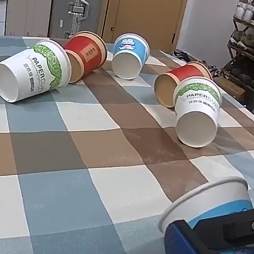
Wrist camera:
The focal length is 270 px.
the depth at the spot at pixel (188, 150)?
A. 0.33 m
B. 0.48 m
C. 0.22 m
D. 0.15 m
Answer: A
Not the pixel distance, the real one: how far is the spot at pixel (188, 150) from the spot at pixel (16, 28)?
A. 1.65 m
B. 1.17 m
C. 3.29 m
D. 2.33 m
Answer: A
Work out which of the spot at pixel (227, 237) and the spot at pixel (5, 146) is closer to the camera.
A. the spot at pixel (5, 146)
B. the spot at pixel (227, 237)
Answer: B
